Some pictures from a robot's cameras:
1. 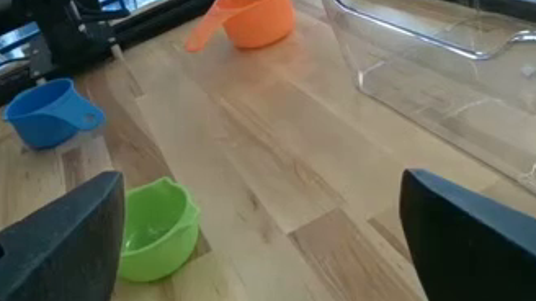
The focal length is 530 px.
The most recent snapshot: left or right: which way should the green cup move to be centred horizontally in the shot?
right
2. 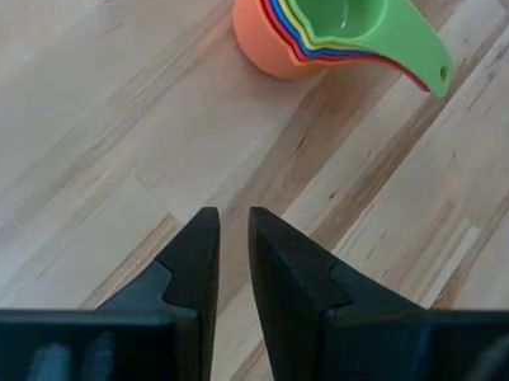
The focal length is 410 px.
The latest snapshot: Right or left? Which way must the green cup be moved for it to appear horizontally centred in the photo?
left
